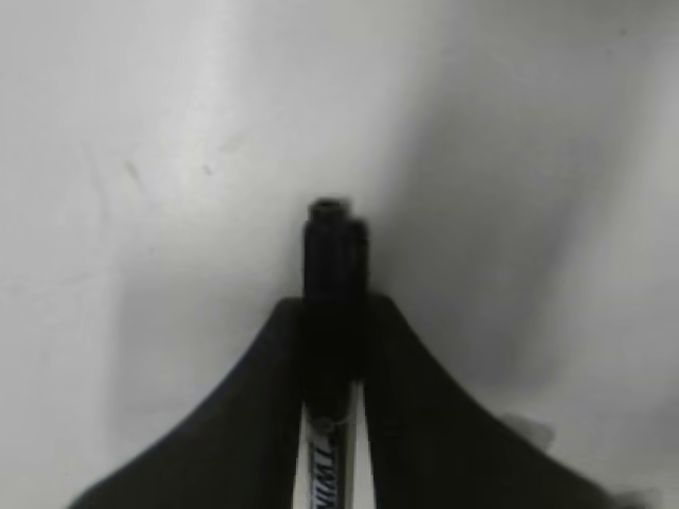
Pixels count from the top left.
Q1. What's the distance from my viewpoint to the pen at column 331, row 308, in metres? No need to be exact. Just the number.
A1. 0.10

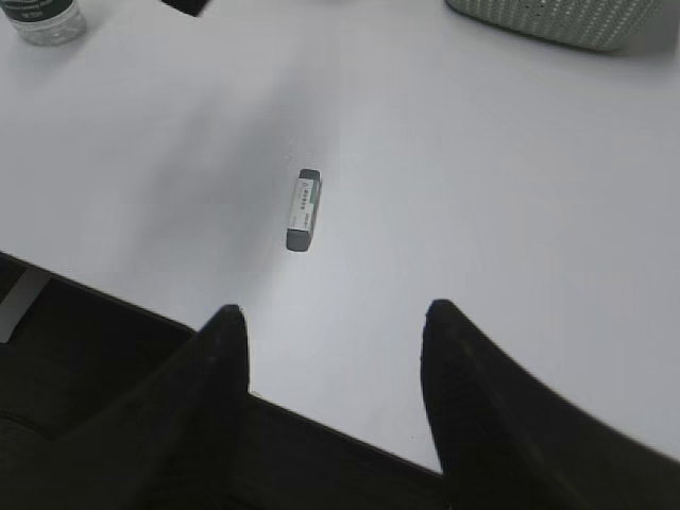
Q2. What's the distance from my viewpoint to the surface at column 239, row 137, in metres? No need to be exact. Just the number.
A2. 0.40

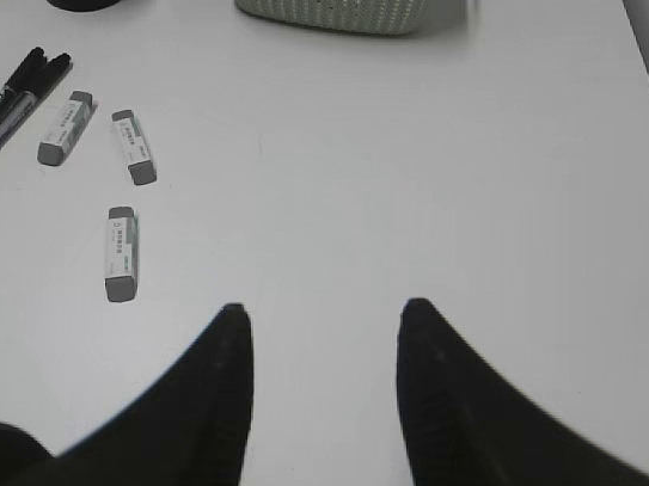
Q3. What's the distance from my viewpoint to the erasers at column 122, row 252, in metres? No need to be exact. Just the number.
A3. 0.36

